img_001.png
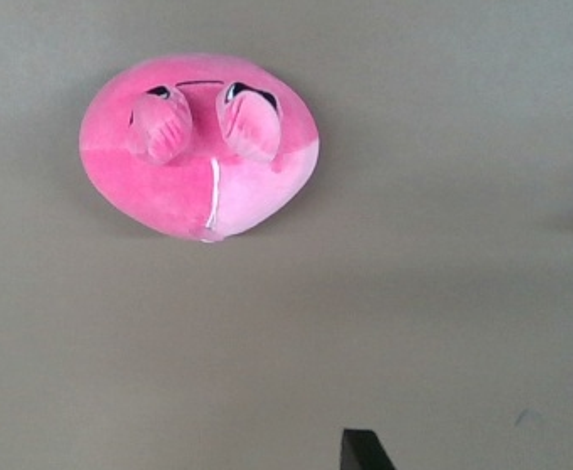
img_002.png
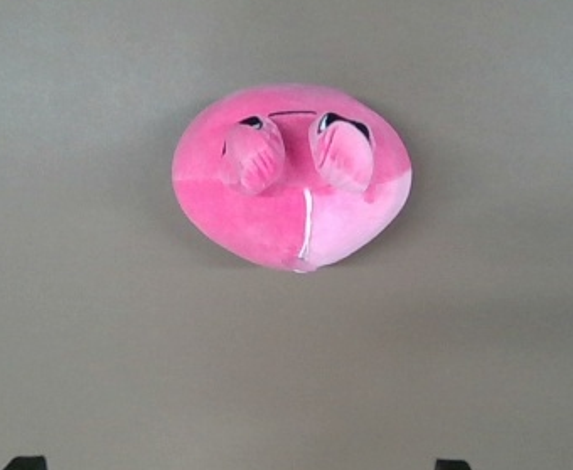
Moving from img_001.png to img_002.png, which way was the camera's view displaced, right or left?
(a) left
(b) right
(a)
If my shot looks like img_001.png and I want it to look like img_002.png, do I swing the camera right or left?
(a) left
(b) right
(a)
